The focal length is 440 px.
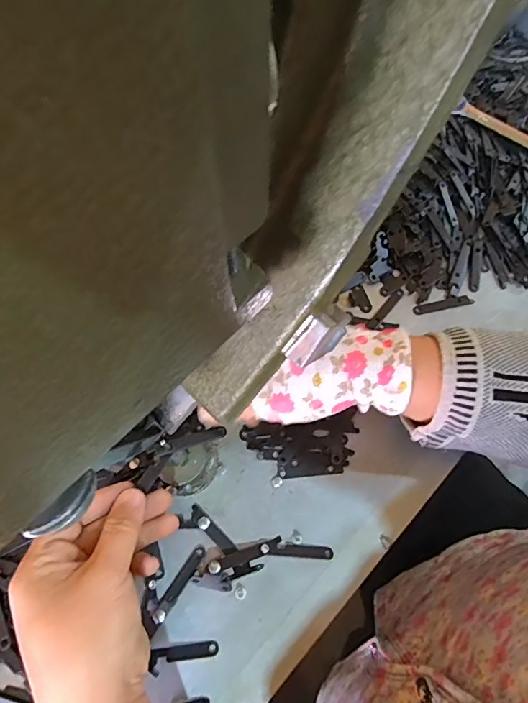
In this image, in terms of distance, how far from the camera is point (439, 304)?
39.1cm

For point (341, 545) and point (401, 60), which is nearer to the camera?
point (401, 60)

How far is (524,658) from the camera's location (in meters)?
0.220

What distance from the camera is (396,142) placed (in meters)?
0.113

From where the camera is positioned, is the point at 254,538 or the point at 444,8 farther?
the point at 254,538

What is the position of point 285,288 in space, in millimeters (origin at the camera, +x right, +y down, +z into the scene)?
(7, -21, 146)

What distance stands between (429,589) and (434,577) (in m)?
0.014

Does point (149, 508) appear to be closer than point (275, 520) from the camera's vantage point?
Yes

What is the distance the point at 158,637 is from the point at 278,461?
140mm

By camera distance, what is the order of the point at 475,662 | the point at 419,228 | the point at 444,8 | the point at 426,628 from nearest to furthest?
the point at 444,8, the point at 475,662, the point at 426,628, the point at 419,228

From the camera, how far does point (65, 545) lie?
0.850 ft

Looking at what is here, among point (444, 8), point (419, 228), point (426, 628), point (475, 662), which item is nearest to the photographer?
point (444, 8)

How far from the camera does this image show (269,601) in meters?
0.307

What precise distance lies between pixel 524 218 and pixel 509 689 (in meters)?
0.371

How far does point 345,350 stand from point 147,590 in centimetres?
21.1

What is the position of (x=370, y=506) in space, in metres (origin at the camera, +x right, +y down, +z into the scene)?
(0.079, 0.115, 0.329)

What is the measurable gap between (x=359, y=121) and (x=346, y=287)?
0.286 metres

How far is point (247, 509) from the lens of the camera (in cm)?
32.8

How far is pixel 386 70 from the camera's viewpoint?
0.108 metres

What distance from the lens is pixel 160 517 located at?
283mm

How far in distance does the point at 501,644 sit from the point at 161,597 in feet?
0.688

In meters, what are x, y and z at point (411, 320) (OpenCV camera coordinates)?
(0.127, -0.026, 0.384)

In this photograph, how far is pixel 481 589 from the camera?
0.285 m
